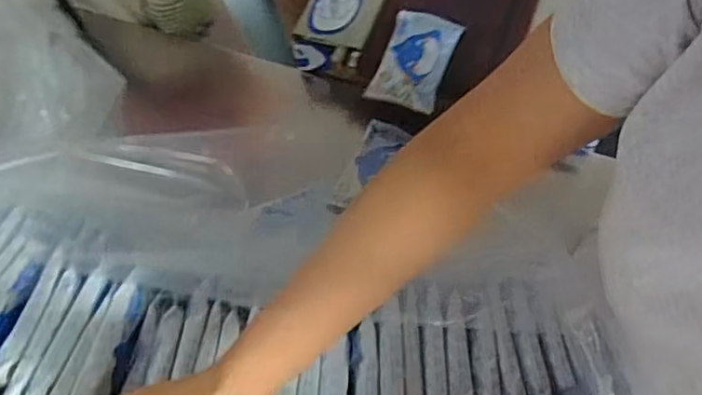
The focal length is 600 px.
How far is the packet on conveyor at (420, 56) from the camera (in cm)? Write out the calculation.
Opposite edges: (432, 14), (397, 105)
Actual size ≈ 12.6 cm
Size in pixels = √((432 − 397)² + (105 − 14)²) = 97 px
Depth = focal length × actual size ÷ size in pixels = 600 × 12.6 ÷ 97 = 77.9 cm
